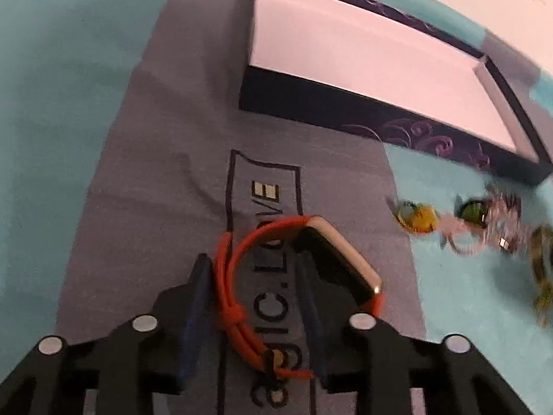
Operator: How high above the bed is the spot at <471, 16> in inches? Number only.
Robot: 1.8
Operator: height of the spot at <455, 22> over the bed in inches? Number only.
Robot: 1.1
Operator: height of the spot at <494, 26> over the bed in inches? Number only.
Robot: 2.1
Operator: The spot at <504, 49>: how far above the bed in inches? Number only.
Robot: 1.3
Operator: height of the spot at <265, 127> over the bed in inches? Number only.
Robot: 0.0
